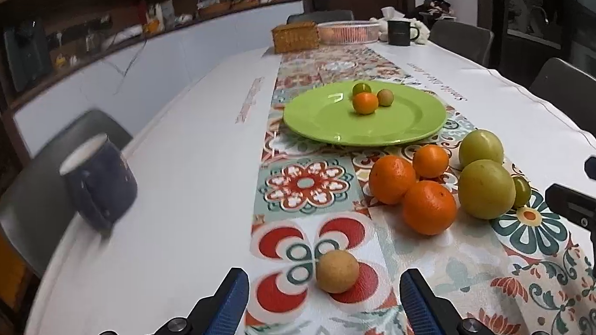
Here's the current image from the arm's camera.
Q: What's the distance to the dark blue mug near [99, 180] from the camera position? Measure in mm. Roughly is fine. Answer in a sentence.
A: Measured from the camera, the dark blue mug near [99, 180] is 210 millimetres away.
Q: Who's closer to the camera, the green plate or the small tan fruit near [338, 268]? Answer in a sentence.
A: The green plate and the small tan fruit near [338, 268] differ in depth, and the closer of them is the small tan fruit.
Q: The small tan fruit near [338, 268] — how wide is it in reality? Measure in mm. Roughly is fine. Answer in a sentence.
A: The real-world width of the small tan fruit near [338, 268] is close to 26 millimetres.
